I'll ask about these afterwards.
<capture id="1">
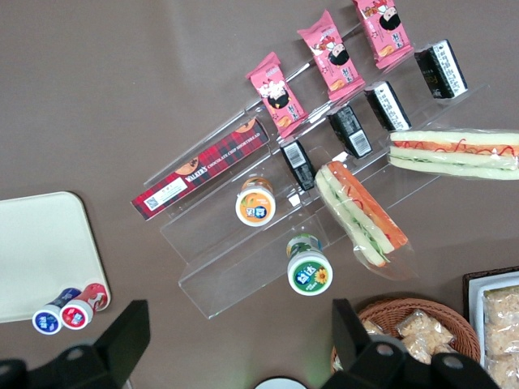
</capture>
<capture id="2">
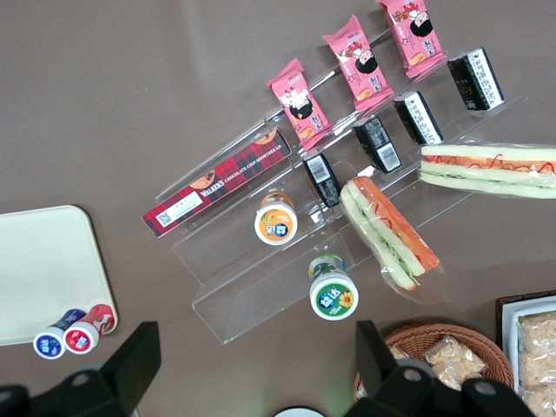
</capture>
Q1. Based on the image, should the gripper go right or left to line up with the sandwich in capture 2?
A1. right

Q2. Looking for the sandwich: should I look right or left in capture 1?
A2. right

